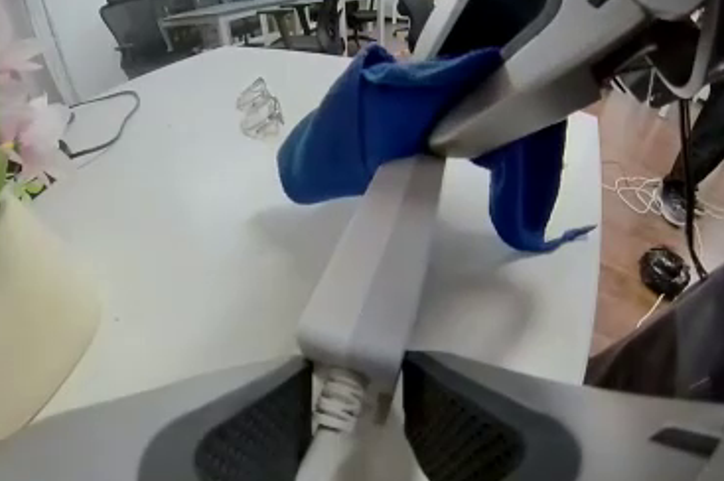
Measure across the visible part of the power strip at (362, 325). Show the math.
True size ≈ 3.3 cm
Opposite edges: (306, 307), (406, 339)
Size in the image = √((406 − 306)² + (339 − 307)²) = 105 px
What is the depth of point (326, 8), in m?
1.805
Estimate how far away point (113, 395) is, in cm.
10.5
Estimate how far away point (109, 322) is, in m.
0.134
